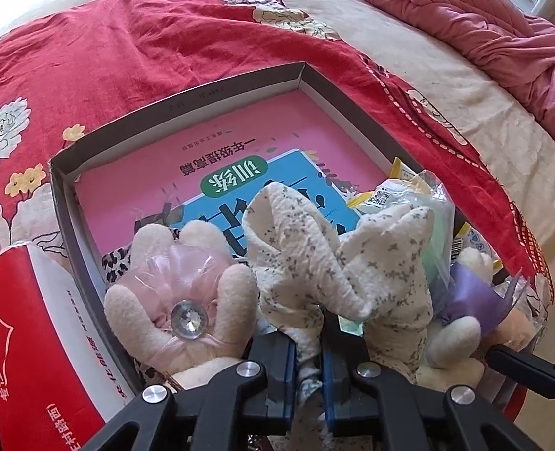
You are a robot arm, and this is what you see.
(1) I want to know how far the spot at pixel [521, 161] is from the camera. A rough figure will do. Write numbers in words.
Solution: Three hundred millimetres.
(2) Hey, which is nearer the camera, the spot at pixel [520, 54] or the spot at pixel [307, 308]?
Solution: The spot at pixel [307, 308].
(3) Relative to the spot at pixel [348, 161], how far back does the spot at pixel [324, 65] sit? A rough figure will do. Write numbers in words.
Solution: Fifty-four millimetres.
